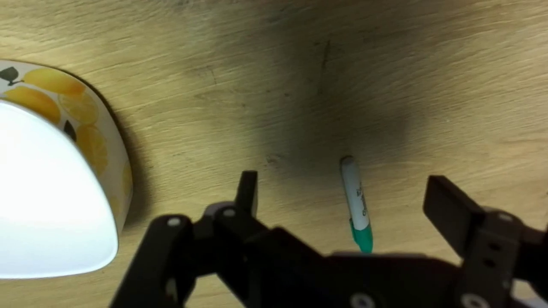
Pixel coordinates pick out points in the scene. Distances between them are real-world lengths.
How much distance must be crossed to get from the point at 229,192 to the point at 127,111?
118 mm

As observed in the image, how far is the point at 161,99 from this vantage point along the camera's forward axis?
246 millimetres

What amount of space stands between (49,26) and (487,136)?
1.182 feet

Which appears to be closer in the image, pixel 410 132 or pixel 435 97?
pixel 435 97

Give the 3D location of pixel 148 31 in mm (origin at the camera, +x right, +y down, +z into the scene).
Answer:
(-87, -85, 215)

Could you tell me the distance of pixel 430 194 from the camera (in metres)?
0.155

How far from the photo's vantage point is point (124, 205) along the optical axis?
258 mm

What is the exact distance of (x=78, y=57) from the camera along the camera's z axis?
0.729 feet

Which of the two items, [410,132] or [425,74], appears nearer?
[425,74]

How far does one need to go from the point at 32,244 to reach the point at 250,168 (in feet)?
0.617

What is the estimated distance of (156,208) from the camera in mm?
316

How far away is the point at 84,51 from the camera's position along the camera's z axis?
0.722ft

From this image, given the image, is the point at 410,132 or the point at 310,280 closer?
the point at 310,280

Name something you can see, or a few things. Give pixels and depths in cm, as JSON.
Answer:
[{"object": "green marker", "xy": [355, 196], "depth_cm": 30.2}]

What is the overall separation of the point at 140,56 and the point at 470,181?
327 millimetres

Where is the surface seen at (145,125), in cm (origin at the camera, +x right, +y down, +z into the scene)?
(-10.8, -2.5, 25.9)

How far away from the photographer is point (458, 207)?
5.08 inches

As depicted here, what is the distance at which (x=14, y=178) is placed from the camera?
22.3 centimetres
